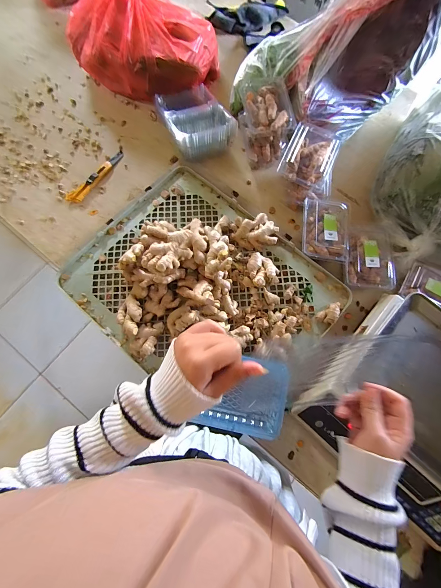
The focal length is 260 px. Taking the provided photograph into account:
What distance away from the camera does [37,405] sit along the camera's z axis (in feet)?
3.777

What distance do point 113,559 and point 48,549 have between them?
0.041 meters

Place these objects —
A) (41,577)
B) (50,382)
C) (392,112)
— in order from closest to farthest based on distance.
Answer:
(41,577) → (392,112) → (50,382)

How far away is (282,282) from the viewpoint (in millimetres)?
545

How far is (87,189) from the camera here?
616 millimetres

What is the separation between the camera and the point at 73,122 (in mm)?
669

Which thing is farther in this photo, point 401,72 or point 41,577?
point 401,72

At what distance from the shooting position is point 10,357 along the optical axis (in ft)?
4.146

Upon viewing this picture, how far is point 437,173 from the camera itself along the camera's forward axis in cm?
48.0

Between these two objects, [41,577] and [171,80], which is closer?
[41,577]

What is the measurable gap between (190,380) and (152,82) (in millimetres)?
725

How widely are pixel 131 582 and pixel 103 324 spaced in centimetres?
44.5

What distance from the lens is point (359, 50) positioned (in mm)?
520

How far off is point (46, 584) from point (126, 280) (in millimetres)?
461

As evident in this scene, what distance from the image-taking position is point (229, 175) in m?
0.642

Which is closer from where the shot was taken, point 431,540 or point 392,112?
point 431,540

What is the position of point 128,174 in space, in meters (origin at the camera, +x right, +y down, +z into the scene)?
(-0.231, -0.300, 0.646)

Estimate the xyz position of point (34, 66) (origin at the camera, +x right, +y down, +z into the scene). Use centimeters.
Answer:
(-50.6, -62.0, 70.0)

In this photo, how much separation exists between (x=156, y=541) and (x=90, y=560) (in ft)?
0.131

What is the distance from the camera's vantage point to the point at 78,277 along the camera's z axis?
557 millimetres

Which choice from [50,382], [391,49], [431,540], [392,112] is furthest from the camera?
[50,382]

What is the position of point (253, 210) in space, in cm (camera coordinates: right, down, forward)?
(7.7, -19.2, 59.0)

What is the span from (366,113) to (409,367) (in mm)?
573
